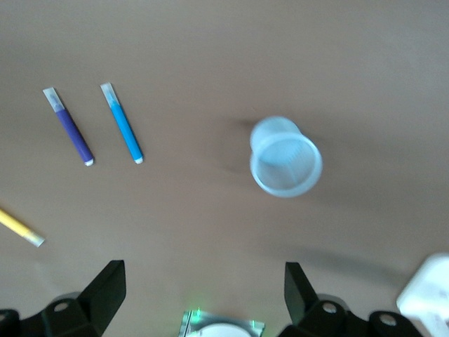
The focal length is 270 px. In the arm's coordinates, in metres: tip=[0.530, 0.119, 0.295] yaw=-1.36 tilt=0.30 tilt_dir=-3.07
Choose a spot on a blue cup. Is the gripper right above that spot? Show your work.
Blue cup: pixel (285, 164)
Where the gripper would land: (225, 131)
Offset right in the image ≈ 0.100 m
Offset up in the image ≈ -0.055 m
Image right, in the arm's axes = (cos(yaw), sin(yaw)) = (cos(-1.36), sin(-1.36)) = (0.209, -0.978)
Image up, in the arm's axes = (-sin(yaw), cos(yaw)) = (0.978, 0.209)
Move = offset right × image right + offset up × image up = 0.100 × (0.209, -0.978) + (-0.055) × (0.978, 0.209) = (-0.033, -0.109) m
Target = tip + move = (0.530, 0.119) + (-0.033, -0.109) = (0.497, 0.010) m
Length of the move = √((-0.033)² + (-0.109)²) = 0.114 m
Lined up (within 0.02 m)? 0.114 ≥ 0.02, so no
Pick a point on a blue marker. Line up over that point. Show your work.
Blue marker: pixel (121, 123)
Where the gripper would land: (225, 131)
Offset right in the image ≈ -0.163 m
Offset up in the image ≈ 0.017 m
Image right, in the arm's axes = (cos(yaw), sin(yaw)) = (cos(-1.36), sin(-1.36)) = (0.209, -0.978)
Image up, in the arm's axes = (-sin(yaw), cos(yaw)) = (0.978, 0.209)
Move = offset right × image right + offset up × image up = -0.163 × (0.209, -0.978) + 0.017 × (0.978, 0.209) = (-0.017, 0.163) m
Target = tip + move = (0.530, 0.119) + (-0.017, 0.163) = (0.513, 0.282) m
Length of the move = √((-0.017)² + 0.163²) = 0.164 m
Lined up before moving (within 0.02 m)? 0.164 ≥ 0.02, so no
